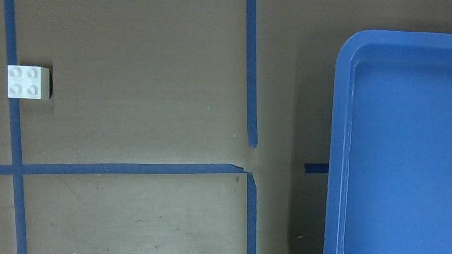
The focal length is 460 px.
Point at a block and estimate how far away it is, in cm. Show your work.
Position in the image: (27, 81)
Opposite edges: (29, 66), (29, 98)
Size in the image = 98 - 66 = 32 px
True size ≈ 3.2 cm
Distance from the camera = focal length · true size / size in the image = 460 · 3.2 / 32 = 46.0 cm
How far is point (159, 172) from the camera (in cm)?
47.9
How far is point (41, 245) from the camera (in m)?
0.48
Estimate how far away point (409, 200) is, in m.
0.49
